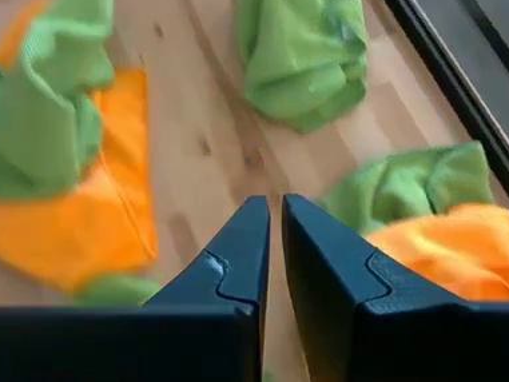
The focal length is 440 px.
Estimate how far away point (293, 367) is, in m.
0.353
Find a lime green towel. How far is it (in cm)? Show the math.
Pixel: (299, 6)
Opposite edges: (238, 42), (363, 28)
Size in pixels = √((363 − 238)² + (42 − 28)²) = 126 px
Physical size ≈ 13.2 cm
Distance = focal length × physical size ÷ size in pixels = 440 × 13.2 ÷ 126 = 46.1 cm
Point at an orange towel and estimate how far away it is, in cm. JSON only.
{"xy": [465, 247], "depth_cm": 34.3}
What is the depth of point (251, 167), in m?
0.419
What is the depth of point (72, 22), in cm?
35.4
